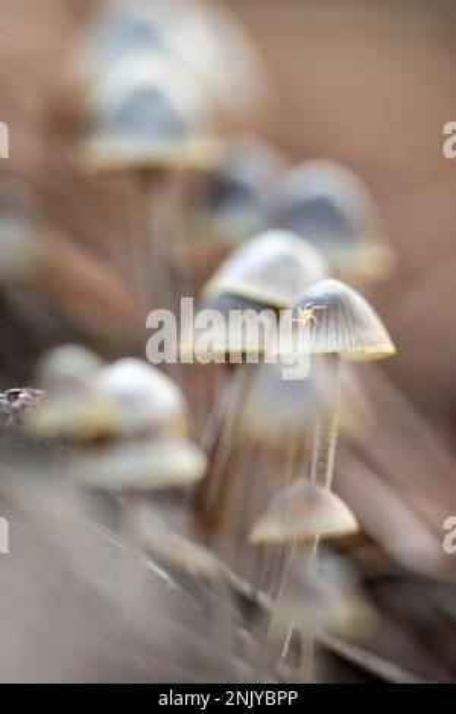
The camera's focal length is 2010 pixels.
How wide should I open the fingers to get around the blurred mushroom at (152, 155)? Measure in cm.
About 2.1 cm, judging by the image.
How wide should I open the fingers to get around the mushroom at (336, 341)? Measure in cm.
About 1.0 cm, judging by the image.
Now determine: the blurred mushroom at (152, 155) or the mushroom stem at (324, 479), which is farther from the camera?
The blurred mushroom is more distant.
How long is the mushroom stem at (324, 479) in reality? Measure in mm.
Best guess, 37 mm.
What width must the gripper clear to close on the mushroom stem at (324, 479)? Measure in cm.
Best guess: 0.2 cm.
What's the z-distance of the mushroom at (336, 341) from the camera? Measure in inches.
Estimated at 8.5 in.
